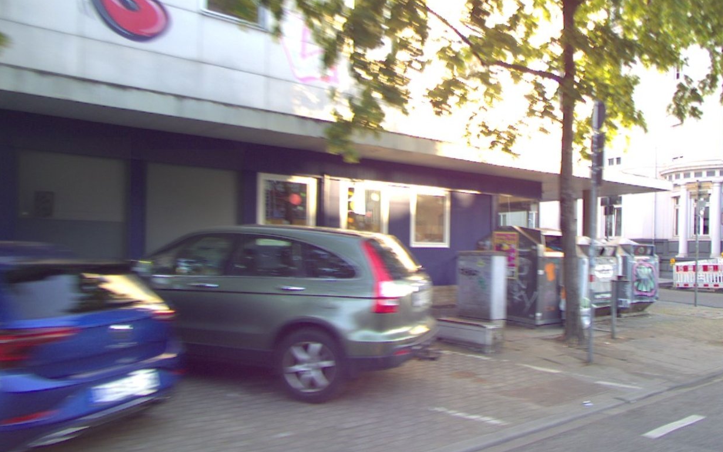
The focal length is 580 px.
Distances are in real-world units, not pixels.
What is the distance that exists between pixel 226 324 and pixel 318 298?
104 centimetres

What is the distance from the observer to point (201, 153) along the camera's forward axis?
33.8 feet

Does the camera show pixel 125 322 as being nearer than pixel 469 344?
Yes

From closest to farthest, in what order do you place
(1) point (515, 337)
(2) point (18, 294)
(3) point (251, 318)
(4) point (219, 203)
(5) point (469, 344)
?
(2) point (18, 294)
(3) point (251, 318)
(5) point (469, 344)
(1) point (515, 337)
(4) point (219, 203)

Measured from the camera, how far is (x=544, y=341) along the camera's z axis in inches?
340

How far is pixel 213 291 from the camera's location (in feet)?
19.6

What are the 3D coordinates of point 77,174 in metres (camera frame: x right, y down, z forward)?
(-5.83, -1.00, 12.59)

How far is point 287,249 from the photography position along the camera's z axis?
234 inches

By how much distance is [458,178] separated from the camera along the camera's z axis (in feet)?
45.7

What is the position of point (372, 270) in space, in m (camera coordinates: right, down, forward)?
(0.12, 0.41, 5.60)

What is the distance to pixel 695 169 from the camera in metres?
26.9

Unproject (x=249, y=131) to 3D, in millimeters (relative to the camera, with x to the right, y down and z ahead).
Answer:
(-1849, -1507, 10010)

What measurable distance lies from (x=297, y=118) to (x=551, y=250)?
4977 mm

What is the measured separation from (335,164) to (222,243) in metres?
5.87

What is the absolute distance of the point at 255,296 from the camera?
582 cm

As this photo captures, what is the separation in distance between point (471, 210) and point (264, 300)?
919 centimetres

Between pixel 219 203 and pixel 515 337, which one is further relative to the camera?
pixel 219 203

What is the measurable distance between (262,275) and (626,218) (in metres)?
28.0

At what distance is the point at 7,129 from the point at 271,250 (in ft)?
16.8

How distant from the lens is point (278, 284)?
19.0 ft

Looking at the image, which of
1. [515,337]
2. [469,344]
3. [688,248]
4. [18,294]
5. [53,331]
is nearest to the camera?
[53,331]

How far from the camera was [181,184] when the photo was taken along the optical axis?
12.3m

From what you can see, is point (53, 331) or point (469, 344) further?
point (469, 344)
